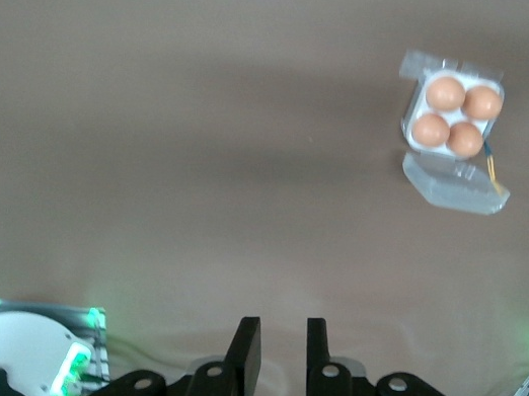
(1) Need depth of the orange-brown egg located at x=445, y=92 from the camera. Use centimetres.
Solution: That's 45.1 centimetres.
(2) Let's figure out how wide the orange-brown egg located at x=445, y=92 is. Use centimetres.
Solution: The orange-brown egg located at x=445, y=92: about 4.5 centimetres.
